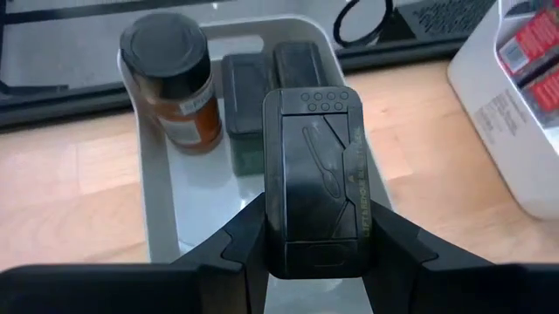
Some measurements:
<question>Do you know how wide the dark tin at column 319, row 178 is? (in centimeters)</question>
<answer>3.0 centimeters.</answer>
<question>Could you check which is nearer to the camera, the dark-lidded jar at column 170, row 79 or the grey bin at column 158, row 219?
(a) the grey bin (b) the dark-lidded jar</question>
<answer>(b)</answer>
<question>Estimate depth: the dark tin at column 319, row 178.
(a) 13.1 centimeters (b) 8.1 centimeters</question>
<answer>(b)</answer>
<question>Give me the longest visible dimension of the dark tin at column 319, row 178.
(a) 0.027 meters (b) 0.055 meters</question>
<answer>(b)</answer>
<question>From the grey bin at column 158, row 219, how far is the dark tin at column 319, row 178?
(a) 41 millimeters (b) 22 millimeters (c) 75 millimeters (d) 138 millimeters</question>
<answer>(d)</answer>
